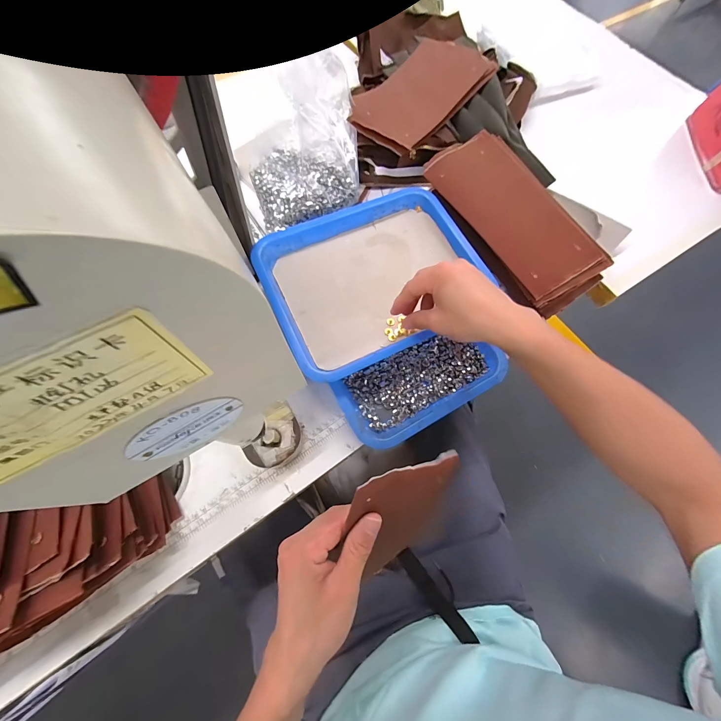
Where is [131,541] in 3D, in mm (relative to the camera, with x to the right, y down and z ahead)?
(-228, 180, 317)

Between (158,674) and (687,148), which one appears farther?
(158,674)

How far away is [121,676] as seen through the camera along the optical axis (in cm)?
154.9

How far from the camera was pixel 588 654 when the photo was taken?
0.932 meters

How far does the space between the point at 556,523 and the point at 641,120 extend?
1094 mm

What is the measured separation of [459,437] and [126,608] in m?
0.486

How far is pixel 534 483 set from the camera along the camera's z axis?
1.068m

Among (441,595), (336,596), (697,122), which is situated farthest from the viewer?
(697,122)

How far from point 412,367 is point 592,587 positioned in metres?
1.057

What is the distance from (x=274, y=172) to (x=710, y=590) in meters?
0.634

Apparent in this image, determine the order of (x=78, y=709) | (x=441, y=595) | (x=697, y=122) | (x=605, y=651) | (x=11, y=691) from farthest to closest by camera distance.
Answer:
(x=78, y=709) > (x=605, y=651) > (x=697, y=122) > (x=441, y=595) > (x=11, y=691)

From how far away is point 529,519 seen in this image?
42.51 inches

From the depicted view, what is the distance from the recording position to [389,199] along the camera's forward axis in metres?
0.464

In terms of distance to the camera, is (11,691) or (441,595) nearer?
(11,691)

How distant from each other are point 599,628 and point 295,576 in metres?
1.188

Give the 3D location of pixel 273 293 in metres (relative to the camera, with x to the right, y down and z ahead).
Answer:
(-0.110, -0.085, 0.404)

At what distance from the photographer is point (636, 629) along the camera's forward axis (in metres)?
0.880

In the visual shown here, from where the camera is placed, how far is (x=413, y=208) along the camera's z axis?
19.06 inches

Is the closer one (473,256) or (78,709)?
(473,256)

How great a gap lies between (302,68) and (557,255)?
1.501 feet

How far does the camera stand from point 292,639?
0.243 meters

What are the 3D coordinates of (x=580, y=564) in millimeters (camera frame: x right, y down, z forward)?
(678, 630, 985)

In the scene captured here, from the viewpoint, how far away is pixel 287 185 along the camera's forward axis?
46.8 centimetres
